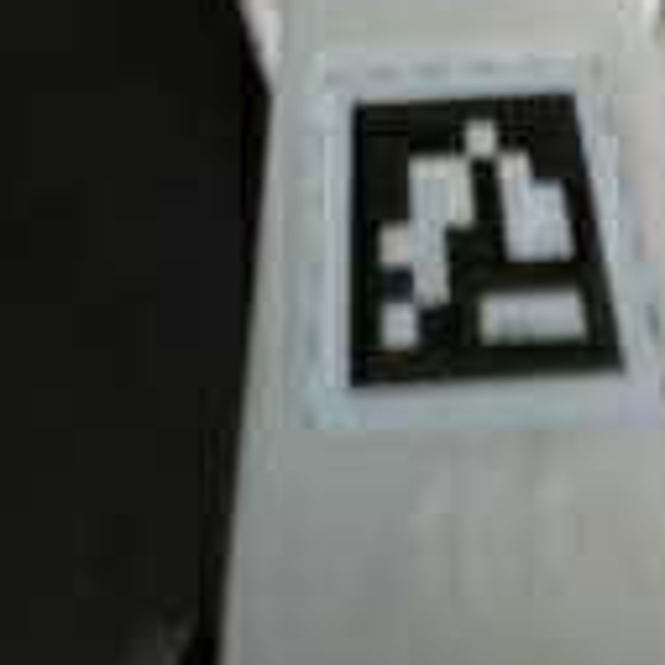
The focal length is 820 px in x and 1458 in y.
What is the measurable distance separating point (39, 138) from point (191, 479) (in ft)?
0.207

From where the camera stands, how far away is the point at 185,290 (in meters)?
0.224

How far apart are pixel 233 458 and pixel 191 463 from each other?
1.1 centimetres

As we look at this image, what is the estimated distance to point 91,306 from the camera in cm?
22.5

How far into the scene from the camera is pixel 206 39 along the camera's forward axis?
0.711 feet

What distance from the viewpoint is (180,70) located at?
21.8 cm

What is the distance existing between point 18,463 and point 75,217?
4.0cm

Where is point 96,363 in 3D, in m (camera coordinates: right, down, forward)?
(-0.062, 0.004, 0.226)

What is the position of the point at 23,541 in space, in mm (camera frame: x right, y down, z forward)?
(-81, 31, 232)

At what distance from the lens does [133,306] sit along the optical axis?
8.85 inches

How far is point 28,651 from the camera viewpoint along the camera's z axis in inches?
9.27

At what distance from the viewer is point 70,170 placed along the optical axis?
0.723 ft

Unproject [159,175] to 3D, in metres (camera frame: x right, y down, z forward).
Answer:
(-0.045, -0.023, 0.221)

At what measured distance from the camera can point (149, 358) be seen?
0.226 meters

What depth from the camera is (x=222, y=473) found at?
23.0 centimetres
